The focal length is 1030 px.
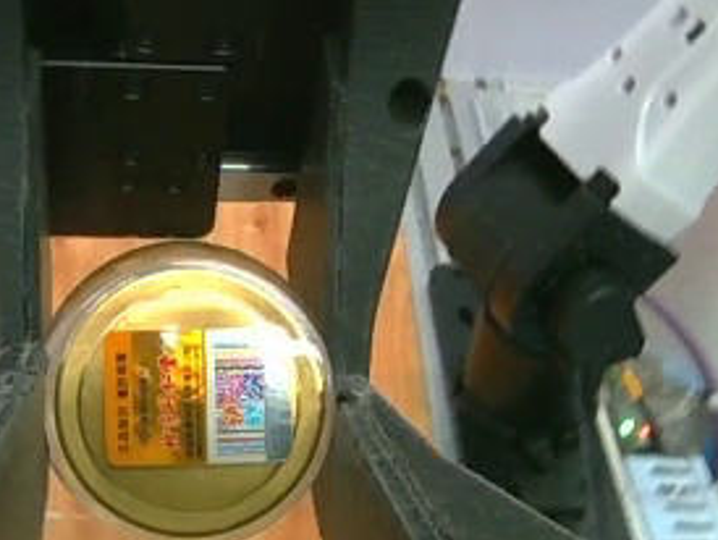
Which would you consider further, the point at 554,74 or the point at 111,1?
the point at 554,74

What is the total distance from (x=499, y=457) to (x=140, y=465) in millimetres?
372

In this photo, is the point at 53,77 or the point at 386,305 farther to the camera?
the point at 386,305

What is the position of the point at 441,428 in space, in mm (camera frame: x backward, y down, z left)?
(-513, 77, -39)

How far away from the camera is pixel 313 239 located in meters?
0.198

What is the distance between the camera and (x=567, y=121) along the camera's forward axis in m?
0.424

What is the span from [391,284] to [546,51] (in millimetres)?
261

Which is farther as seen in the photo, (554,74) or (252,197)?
(554,74)

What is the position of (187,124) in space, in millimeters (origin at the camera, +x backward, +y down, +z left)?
(-209, -30, 35)

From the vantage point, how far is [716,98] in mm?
397

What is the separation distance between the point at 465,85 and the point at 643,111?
14.43 inches

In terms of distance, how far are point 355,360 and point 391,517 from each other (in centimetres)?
8.8

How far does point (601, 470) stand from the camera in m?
0.502

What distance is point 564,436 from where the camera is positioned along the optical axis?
49.1 centimetres

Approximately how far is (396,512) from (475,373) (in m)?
0.405

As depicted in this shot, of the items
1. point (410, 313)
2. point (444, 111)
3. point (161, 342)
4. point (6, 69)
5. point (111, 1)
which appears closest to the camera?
point (161, 342)

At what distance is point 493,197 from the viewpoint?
43.6 cm

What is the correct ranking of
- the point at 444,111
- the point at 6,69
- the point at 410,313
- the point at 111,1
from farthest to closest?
the point at 444,111 → the point at 410,313 → the point at 111,1 → the point at 6,69

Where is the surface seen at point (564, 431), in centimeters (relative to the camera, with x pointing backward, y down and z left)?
(-49.1, 7.4, -9.3)

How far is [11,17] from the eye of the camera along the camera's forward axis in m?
0.164

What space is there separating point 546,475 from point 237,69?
33.0 cm

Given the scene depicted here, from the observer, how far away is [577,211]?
410mm

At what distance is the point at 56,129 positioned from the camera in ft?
0.671
